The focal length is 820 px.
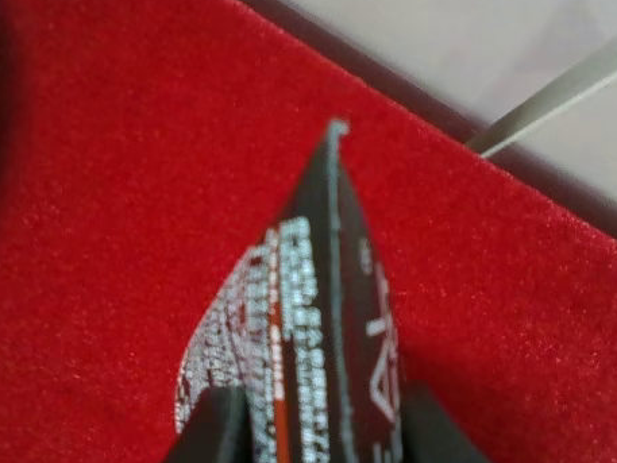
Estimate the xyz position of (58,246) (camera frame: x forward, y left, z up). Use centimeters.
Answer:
(20.0, 6.1, -0.4)

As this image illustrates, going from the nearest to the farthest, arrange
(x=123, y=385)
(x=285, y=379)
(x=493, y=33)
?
(x=285, y=379), (x=493, y=33), (x=123, y=385)

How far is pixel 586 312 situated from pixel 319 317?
0.15 metres

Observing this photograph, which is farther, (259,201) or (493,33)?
(259,201)

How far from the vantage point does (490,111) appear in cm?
20.5

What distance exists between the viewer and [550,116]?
19.1 centimetres

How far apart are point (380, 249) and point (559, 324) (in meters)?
0.05

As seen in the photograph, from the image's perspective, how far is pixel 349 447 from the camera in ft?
0.24

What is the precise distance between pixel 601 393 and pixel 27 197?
0.15 meters

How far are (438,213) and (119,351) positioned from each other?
8.6 centimetres

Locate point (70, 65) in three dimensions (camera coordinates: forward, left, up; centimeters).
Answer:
(20.3, 5.9, 4.1)

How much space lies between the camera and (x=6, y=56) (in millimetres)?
202

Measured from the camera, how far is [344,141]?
20.7 centimetres

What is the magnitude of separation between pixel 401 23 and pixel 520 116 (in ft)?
0.12

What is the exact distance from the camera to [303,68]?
20.7 centimetres

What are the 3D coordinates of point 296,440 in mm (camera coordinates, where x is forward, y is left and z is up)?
(75, 1, -19)

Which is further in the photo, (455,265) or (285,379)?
(455,265)

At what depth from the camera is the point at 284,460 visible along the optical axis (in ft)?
0.25

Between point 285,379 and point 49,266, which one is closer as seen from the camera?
point 285,379

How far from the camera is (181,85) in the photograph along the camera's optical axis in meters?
0.20

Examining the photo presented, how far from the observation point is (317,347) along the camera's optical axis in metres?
0.07

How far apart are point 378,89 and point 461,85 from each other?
22 mm

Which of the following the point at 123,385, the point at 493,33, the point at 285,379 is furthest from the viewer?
the point at 123,385
